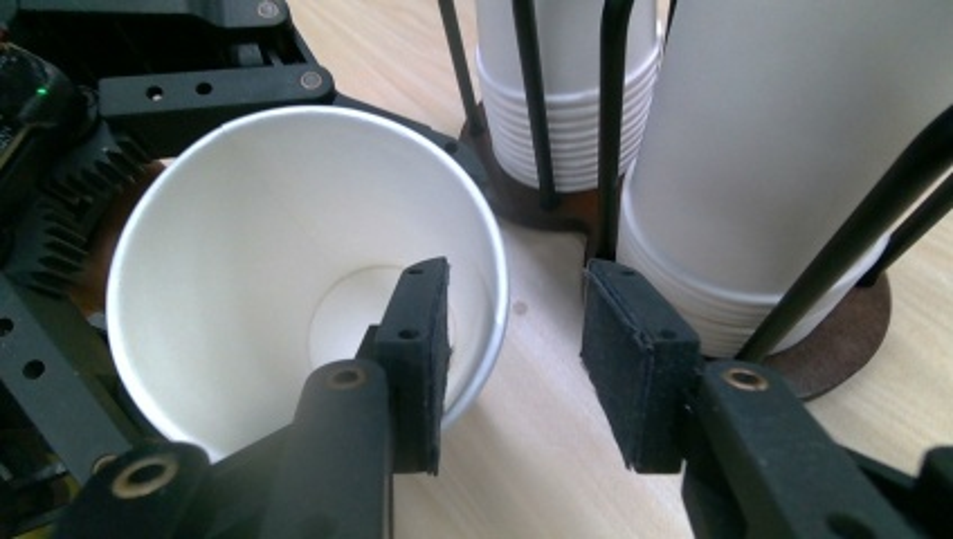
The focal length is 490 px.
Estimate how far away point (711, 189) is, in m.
0.121
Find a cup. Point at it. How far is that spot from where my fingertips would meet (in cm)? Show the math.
Where the fingertips would meet: pixel (514, 297), depth ≈ 11.2 cm
Cup: pixel (313, 198), depth ≈ 12.4 cm
Forward = object depth − fingertip depth = 12.4 − 11.2 = 1.2 cm
Right of the fingertips ≈ -5.0 cm
Down from the fingertips ≈ -2.4 cm
Straight-line distance = √(forward² + right² + down²) = √(1.2² + (-5.0)² + (-2.4)²) = 5.7 cm
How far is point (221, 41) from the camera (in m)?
0.112
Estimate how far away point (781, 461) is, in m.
0.053
